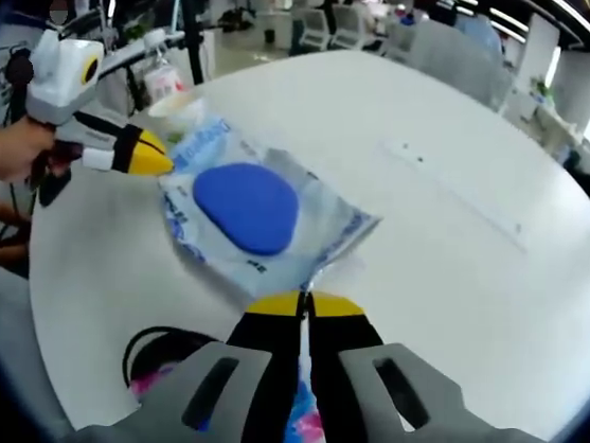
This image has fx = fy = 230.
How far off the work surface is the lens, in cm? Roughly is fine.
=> 18
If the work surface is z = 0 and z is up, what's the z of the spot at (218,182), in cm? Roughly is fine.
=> 4
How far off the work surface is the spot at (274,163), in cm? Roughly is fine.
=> 4
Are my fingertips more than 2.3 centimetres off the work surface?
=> yes
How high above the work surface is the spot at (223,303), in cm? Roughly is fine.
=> 0
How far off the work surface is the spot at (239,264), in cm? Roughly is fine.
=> 4
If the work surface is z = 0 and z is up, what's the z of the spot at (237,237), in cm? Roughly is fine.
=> 4
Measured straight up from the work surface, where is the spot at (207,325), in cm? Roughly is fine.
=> 0
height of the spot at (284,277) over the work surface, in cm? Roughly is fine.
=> 4
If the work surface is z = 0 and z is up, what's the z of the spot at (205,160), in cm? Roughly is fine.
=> 4
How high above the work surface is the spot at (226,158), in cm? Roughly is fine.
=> 4
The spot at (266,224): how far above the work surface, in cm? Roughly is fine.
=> 4
